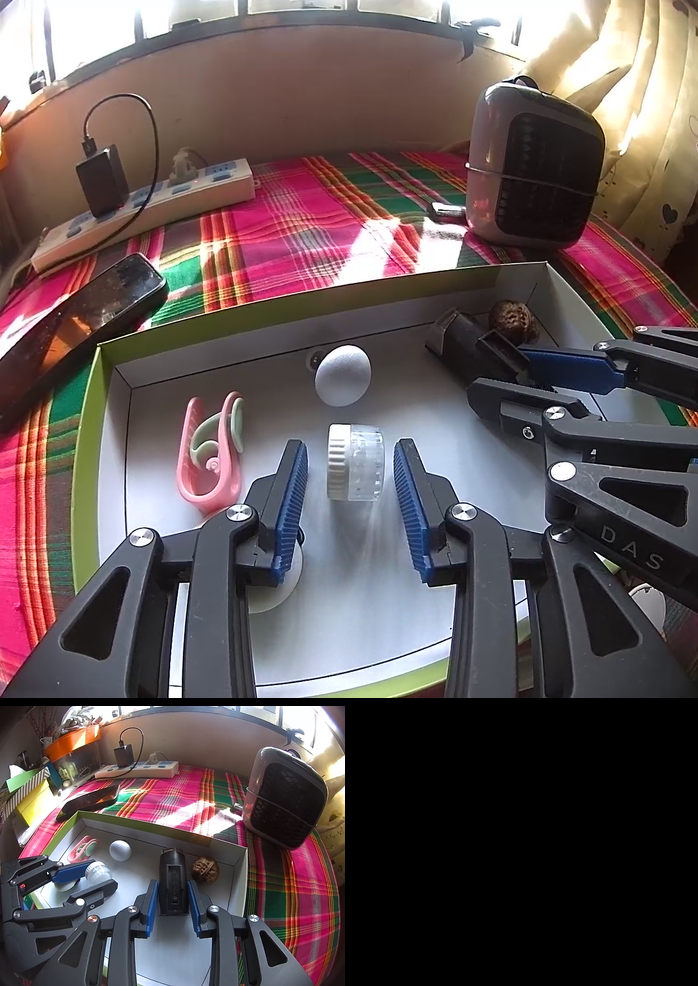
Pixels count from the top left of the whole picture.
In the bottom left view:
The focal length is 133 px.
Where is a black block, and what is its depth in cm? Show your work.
Position in the image: (172, 881)
Edges: (158, 882), (187, 881)
Apparent span = √((187 − 158)² + (882 − 881)²) = 29 px
Real span ≈ 2.5 cm
Depth = focal length × real span / apparent span = 133 × 2.5 / 29 = 11.5 cm
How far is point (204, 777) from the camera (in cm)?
29.7
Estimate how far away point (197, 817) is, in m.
0.196
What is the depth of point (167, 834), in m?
0.141
